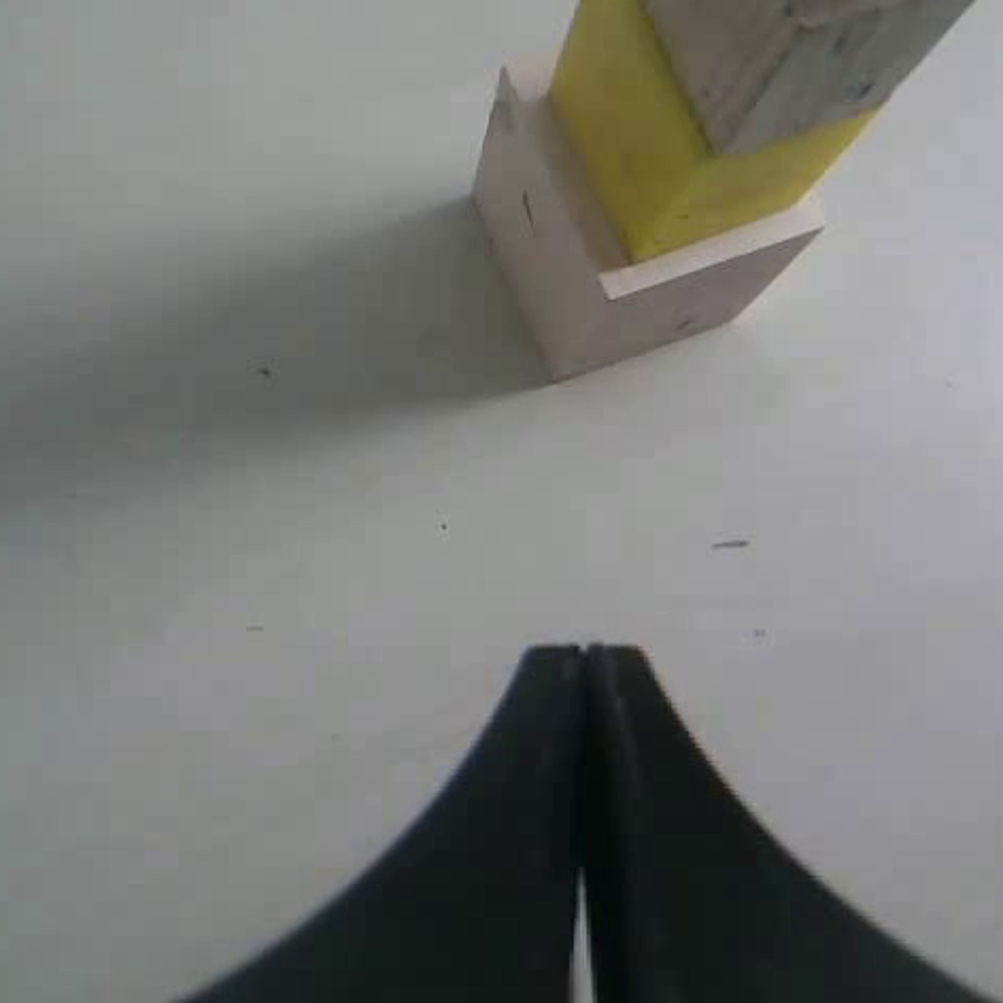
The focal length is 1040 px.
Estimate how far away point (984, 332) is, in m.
0.434
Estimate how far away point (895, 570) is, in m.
0.393
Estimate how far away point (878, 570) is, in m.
0.392
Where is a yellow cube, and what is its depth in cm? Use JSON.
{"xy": [668, 194], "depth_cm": 28.0}
